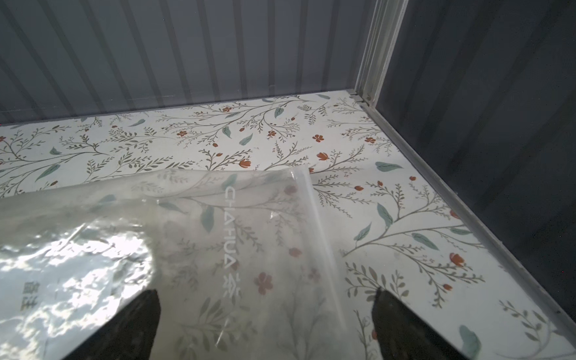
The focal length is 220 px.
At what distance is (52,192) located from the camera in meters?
0.247

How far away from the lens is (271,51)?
1.341ft

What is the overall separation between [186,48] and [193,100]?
92 mm

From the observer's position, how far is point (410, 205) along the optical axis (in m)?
0.258

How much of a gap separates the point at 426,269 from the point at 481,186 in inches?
6.31

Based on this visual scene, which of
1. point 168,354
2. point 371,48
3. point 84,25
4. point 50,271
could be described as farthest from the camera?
point 371,48

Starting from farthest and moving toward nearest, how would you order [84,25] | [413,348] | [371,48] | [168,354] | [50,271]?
[371,48] > [84,25] > [50,271] > [168,354] > [413,348]

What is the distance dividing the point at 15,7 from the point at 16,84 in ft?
0.420

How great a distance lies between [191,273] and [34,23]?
0.442m

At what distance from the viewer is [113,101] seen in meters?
0.398

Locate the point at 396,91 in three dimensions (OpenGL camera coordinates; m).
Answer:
(0.194, 0.151, -0.422)

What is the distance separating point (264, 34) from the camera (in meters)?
0.387

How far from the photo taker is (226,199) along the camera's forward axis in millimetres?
252

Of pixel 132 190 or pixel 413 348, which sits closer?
pixel 413 348

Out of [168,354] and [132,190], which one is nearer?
[168,354]

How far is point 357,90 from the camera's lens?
49.2 centimetres

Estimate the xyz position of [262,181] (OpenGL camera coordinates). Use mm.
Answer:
(-33, -2, -274)

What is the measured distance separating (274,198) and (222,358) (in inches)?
5.68

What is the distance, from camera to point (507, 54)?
0.254 metres

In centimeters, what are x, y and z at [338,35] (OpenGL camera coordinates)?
(9.0, 25.2, -41.9)

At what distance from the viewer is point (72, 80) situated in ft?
1.175

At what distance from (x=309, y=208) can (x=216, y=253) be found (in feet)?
0.348

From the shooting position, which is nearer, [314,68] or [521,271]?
[521,271]
